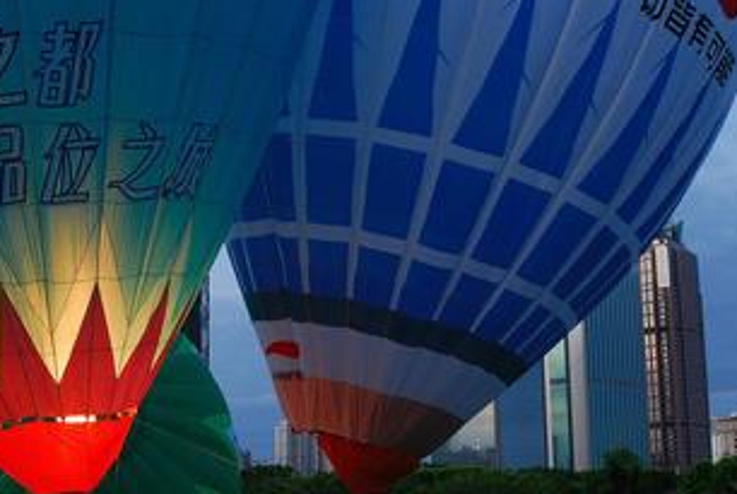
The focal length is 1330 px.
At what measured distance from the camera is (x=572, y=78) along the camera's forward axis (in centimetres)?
2360

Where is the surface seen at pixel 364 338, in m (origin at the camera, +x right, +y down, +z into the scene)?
(-0.07, 1.69, 24.39)

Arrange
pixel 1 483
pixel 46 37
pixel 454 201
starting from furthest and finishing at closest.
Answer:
pixel 1 483, pixel 454 201, pixel 46 37

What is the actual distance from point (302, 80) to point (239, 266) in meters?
4.65

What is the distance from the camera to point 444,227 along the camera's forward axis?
23.7 meters

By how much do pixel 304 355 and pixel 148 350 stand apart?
6.57 m

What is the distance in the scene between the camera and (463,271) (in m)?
24.1

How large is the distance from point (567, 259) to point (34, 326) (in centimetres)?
1104

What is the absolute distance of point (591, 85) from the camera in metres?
23.8

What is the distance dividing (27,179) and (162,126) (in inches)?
78.1

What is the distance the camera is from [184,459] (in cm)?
3336

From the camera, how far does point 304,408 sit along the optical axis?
25.8m

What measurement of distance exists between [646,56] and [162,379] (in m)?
14.5

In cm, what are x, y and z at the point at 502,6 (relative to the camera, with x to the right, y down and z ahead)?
(228, -411, 2302)

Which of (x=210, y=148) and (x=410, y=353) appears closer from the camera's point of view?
(x=210, y=148)

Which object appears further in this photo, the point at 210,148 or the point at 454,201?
the point at 454,201

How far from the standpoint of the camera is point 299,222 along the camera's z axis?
80.2 feet

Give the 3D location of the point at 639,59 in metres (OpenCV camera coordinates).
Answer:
(4.87, -3.37, 24.25)

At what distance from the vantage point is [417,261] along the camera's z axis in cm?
2391

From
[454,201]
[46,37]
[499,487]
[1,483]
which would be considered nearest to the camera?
[46,37]

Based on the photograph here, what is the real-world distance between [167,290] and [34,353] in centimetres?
218

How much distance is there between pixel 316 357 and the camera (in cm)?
2505

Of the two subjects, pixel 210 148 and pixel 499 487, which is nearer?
pixel 210 148
